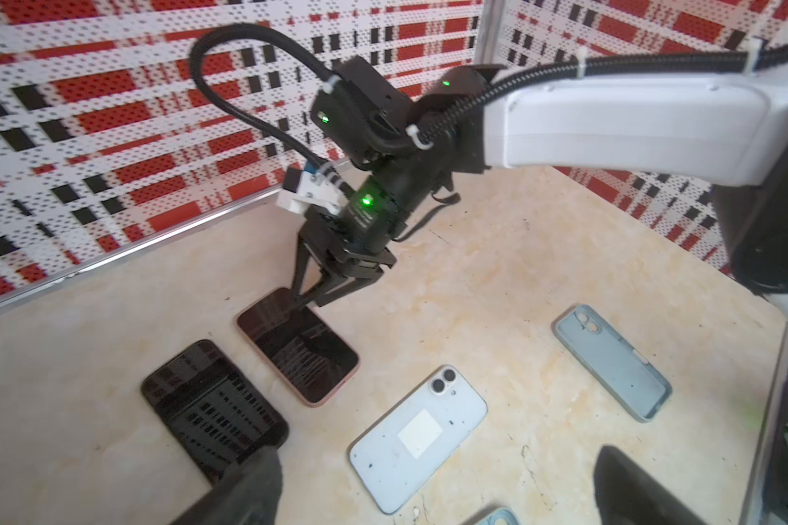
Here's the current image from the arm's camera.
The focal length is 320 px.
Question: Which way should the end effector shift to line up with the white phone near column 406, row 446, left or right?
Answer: Pretty sure it's left.

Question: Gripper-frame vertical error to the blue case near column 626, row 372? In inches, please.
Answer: The up/down offset of the blue case near column 626, row 372 from the tool axis, in gripper coordinates, is 7.7 inches down.

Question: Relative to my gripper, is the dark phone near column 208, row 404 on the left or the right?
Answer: Left for the dark phone near column 208, row 404.

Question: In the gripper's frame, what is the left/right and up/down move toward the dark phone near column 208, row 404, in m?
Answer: In gripper coordinates, pointing the fingers straight at the dark phone near column 208, row 404 calls for a shift of 0.228 metres to the left and 0.161 metres down.

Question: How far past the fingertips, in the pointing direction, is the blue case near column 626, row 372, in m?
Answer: About 0.261 metres along the axis.

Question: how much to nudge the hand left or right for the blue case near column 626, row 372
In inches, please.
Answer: It's 9.8 inches to the right.

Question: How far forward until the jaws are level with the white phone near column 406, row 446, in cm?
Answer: About 16.6 centimetres along the axis.

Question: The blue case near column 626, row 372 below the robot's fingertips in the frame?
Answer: No.

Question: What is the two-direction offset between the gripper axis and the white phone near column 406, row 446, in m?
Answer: Move 0.029 metres to the left and 0.202 metres down.

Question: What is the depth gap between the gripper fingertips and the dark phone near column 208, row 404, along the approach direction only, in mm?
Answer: Something like 181 millimetres.

